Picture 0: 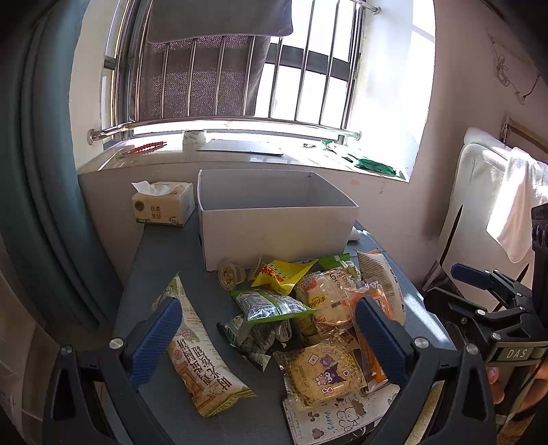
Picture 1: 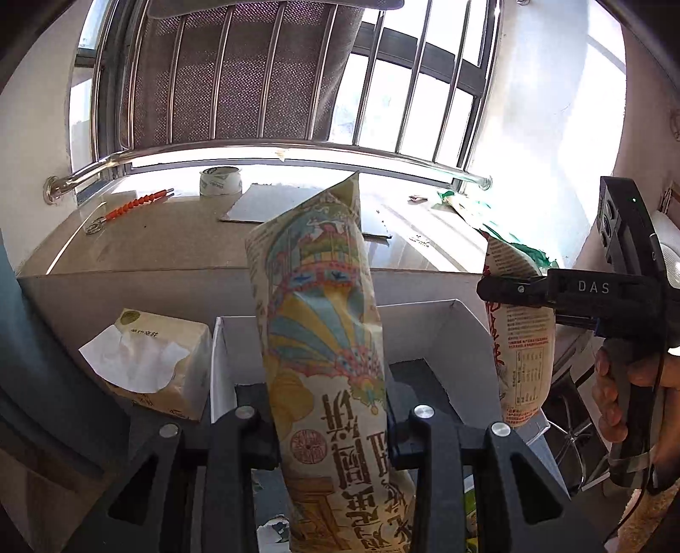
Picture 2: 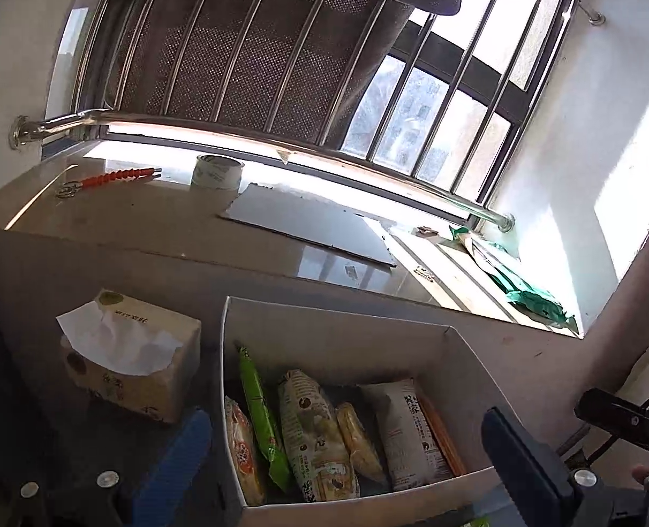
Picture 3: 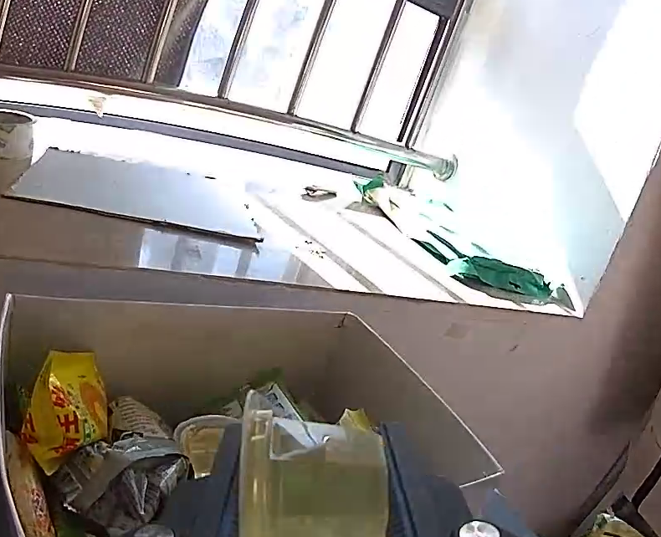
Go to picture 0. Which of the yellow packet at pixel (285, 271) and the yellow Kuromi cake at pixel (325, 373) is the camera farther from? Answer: yellow packet
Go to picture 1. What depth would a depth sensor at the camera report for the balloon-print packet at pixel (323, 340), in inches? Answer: 3.0
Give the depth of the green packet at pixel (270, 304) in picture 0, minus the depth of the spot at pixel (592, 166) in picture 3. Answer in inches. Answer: -20.2
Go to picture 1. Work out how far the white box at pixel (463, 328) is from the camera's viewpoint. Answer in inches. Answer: 12.0
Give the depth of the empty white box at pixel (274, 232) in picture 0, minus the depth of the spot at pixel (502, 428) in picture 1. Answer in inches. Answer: 11.3
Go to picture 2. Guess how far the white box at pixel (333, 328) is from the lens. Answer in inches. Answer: 13.8
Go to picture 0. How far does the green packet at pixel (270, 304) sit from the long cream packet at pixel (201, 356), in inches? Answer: 3.8
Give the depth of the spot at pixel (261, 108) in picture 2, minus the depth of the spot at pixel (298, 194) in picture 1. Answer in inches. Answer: 6.9
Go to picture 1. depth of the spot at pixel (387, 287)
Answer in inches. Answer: 14.0
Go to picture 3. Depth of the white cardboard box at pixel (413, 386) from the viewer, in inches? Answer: 15.3
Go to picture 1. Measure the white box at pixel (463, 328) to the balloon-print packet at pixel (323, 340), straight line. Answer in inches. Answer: 11.3
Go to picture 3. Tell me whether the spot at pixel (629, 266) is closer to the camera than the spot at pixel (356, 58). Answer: Yes.
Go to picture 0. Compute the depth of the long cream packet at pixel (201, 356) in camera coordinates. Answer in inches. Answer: 7.4
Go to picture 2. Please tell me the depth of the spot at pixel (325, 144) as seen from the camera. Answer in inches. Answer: 30.0
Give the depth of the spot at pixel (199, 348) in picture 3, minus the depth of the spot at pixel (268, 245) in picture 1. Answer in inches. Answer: 11.3
